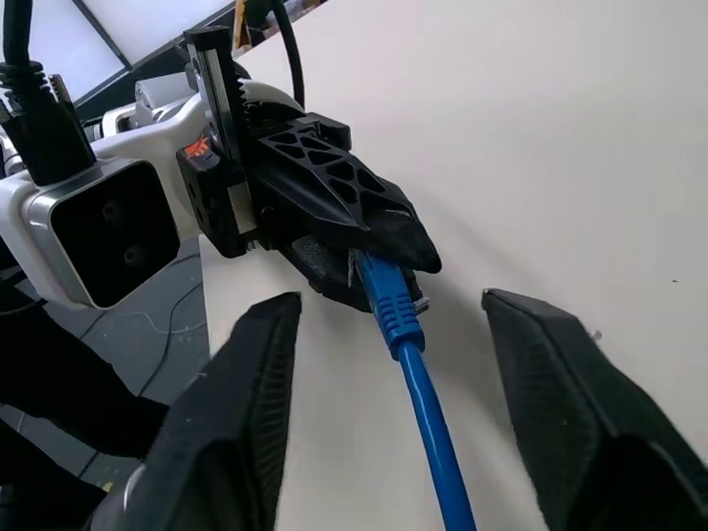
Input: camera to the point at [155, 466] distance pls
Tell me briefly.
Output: Depth: 63 mm.
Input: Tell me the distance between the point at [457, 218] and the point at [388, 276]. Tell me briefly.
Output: roughly 127 mm
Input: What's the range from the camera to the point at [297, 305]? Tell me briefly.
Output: 108 mm from the camera.
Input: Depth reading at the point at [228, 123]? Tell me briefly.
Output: Close to 144 mm.
